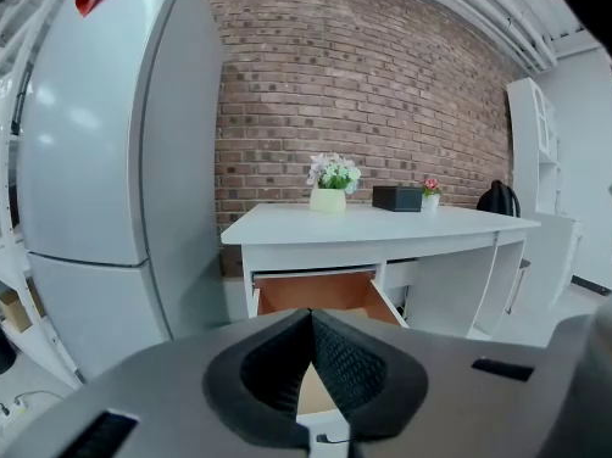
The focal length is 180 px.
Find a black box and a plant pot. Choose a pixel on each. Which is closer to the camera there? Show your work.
Black box: at (385, 197), depth ≈ 72.8 cm
Plant pot: at (329, 201), depth ≈ 59.9 cm
Comparison: 59.9 < 72.8
Answer: plant pot
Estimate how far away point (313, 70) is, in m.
0.80
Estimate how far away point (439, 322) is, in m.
0.78
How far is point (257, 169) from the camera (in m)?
0.84
